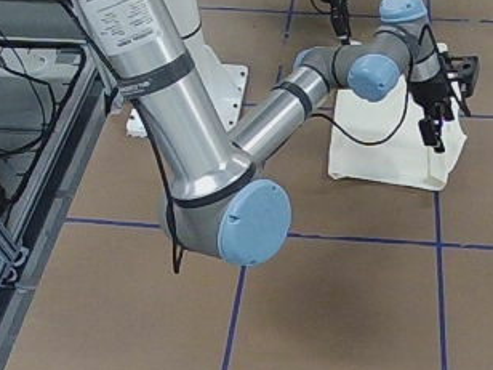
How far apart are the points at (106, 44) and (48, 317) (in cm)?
66.9
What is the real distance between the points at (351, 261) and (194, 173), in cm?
54.0
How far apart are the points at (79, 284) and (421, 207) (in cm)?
73.2
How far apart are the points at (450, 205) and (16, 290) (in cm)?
162.7
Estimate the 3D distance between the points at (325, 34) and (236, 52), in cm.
25.6
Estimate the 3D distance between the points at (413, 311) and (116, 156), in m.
0.78
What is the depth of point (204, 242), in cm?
78.6
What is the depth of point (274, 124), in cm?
96.9
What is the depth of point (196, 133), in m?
0.71
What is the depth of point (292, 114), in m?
0.99
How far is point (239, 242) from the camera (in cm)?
74.7
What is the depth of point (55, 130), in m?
2.44
